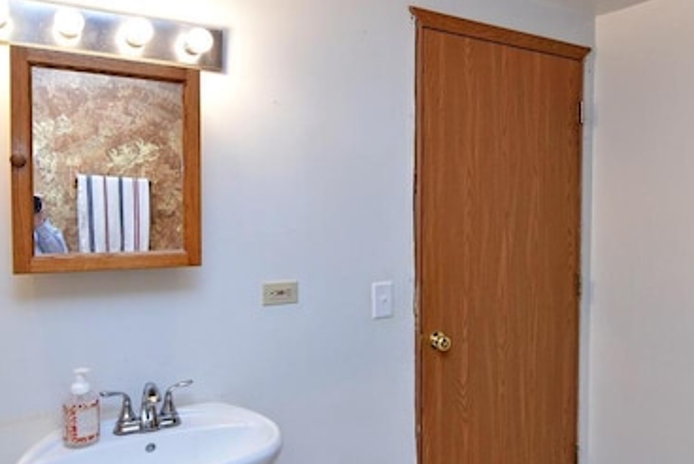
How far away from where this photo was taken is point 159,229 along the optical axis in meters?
1.71

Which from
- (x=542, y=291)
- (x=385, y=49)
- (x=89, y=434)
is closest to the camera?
(x=89, y=434)

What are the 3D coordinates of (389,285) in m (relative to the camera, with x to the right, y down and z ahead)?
(0.16, 0.19, 2.09)

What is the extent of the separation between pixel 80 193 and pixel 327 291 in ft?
2.57

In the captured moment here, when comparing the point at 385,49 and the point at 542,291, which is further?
the point at 542,291

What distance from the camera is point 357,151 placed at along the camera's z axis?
79.5 inches

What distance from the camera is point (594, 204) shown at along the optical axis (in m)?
2.55

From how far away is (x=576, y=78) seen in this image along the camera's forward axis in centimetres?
250

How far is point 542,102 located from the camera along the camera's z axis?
2401 millimetres

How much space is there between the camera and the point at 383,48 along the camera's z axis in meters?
2.05

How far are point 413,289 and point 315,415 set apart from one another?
0.56 metres

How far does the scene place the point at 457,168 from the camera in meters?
2.22

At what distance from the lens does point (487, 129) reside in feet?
7.47

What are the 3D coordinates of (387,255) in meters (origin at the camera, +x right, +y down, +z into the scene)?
(0.15, 0.08, 2.09)

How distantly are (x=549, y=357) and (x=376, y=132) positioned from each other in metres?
1.26

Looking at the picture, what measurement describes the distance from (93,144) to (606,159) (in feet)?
6.63

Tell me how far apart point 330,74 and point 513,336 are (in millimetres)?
1278

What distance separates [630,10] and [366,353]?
181 centimetres

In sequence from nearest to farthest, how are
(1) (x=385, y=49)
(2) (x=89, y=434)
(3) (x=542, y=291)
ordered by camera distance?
(2) (x=89, y=434) → (1) (x=385, y=49) → (3) (x=542, y=291)

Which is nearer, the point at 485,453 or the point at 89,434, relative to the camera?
the point at 89,434

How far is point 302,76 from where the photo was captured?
1925mm

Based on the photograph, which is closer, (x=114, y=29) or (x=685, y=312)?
(x=114, y=29)

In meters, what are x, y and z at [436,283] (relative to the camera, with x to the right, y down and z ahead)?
(0.35, 0.20, 2.19)
